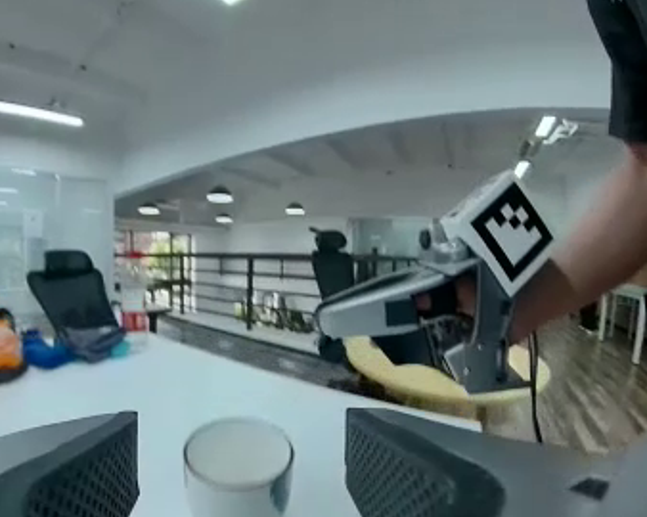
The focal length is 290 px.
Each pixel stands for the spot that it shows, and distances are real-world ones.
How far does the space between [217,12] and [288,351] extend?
3956 millimetres

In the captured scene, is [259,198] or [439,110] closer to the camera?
[439,110]

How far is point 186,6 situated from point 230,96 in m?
1.227

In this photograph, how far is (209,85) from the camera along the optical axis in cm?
347.7

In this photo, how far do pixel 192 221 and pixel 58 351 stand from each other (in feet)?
19.571

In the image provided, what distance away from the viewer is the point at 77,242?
394.8 cm

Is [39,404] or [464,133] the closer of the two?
[39,404]

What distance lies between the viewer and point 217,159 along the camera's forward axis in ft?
11.412

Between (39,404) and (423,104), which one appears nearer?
(39,404)

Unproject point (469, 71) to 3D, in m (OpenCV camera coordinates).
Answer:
(1.344, -1.599, 2.286)

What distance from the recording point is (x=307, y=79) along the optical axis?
114.43 inches

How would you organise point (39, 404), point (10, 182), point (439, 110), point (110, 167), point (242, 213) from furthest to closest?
1. point (242, 213)
2. point (110, 167)
3. point (10, 182)
4. point (439, 110)
5. point (39, 404)

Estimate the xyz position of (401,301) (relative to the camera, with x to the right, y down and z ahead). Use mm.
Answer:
(56, 30, 211)

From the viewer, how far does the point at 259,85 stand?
10.328 feet

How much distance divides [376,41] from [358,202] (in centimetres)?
452.1

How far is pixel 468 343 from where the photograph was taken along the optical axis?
0.714 ft

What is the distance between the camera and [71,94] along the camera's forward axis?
126.94 inches

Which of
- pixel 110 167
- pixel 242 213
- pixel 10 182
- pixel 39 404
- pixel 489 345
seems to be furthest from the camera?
pixel 242 213

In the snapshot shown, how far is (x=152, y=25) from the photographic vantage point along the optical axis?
2603 mm

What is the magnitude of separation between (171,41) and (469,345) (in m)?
4.507

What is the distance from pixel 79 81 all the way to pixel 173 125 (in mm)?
1674

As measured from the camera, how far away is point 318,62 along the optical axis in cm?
283.4

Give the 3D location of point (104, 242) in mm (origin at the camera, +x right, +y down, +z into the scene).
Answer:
(-4106, -361, 4439)
